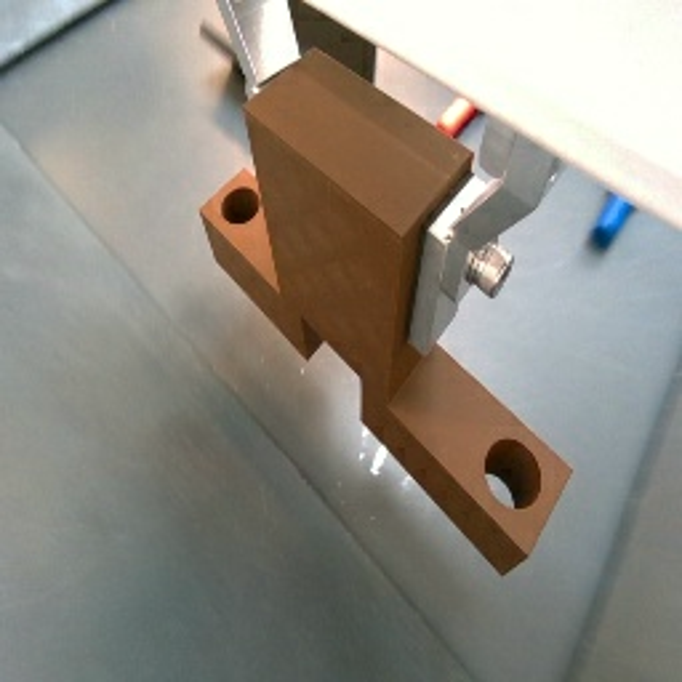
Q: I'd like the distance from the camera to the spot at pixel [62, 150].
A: Approximately 33.7cm.
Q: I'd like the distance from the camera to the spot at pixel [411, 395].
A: Approximately 16.2cm.
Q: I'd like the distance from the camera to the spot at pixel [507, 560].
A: Approximately 14.7cm.
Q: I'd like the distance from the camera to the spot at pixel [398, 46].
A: Approximately 8.1cm.
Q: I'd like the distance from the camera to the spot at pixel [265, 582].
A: Approximately 16.3cm.
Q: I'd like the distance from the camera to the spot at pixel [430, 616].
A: Approximately 20.5cm.
